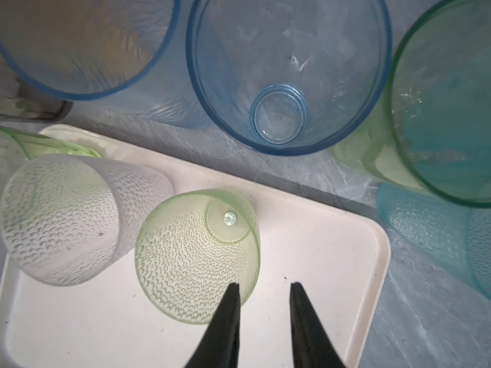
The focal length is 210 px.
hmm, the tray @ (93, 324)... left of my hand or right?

It's left for the tray @ (93, 324).

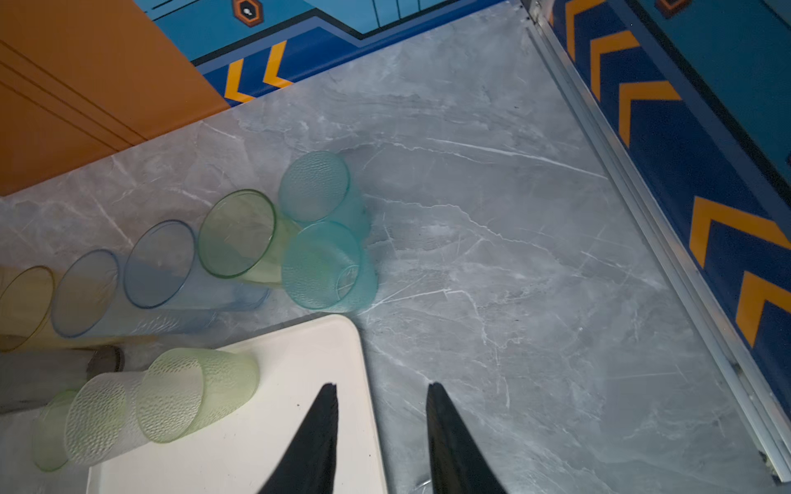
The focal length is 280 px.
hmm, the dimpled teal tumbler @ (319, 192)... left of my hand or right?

It's left for the dimpled teal tumbler @ (319, 192).

